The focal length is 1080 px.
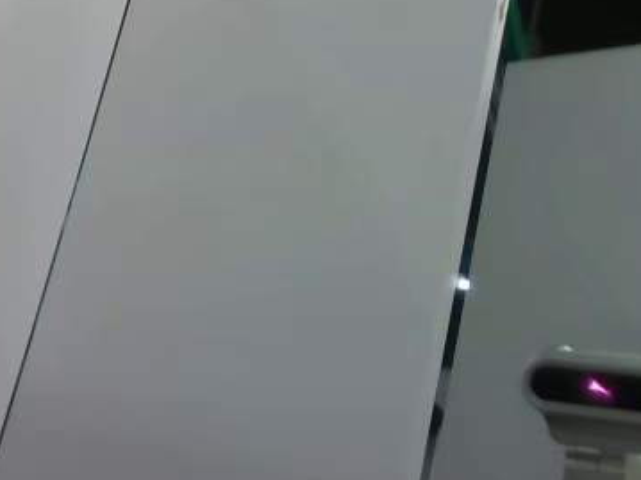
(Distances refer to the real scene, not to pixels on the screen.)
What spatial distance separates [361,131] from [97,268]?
0.296 metres

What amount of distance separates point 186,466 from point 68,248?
10.16 inches

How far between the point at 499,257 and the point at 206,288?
743 millimetres

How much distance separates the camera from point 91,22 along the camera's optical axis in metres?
1.121

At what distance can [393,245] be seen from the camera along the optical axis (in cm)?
102.4

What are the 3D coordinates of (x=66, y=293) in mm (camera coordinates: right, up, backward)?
(-250, -53, -1070)

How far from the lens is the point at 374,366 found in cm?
98.5

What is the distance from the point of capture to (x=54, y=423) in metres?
1.020

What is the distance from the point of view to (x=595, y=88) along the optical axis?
5.625 feet

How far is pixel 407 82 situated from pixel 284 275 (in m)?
0.233

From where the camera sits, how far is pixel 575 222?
162.6 centimetres

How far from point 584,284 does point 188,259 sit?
0.723 meters

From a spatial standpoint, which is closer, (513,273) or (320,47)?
(320,47)

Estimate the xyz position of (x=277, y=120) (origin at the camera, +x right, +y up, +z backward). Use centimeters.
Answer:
(-4.3, 12.2, -109.9)

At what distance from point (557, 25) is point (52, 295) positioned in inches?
205.02

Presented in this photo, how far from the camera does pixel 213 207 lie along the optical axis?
3.529 feet

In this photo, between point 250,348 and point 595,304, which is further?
point 595,304

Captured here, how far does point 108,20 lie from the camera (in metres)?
1.150

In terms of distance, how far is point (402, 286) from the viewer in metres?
1.007

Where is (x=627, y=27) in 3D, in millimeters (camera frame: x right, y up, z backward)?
(1622, 1129, -5807)

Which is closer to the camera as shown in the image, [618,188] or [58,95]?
[58,95]
